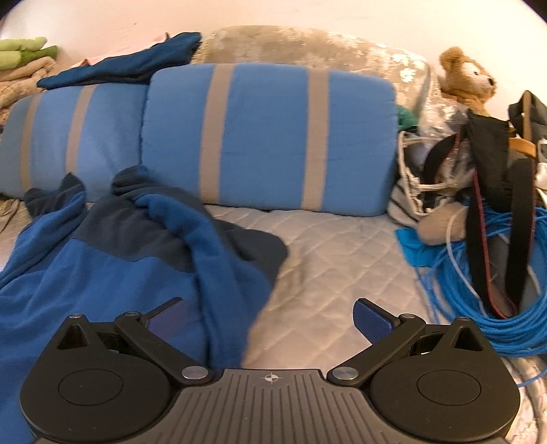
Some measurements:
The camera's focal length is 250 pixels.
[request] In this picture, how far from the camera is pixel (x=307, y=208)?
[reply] Around 54.7 centimeters.
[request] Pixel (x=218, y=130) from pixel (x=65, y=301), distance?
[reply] About 42.4 centimeters apart.
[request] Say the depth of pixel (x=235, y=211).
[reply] The depth is 54.1 centimeters.
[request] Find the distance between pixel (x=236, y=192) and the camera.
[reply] The depth is 53.5 centimeters.
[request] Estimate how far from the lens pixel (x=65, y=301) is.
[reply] It's roughly 26.8 centimeters from the lens.
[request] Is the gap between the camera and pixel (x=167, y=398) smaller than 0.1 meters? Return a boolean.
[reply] true
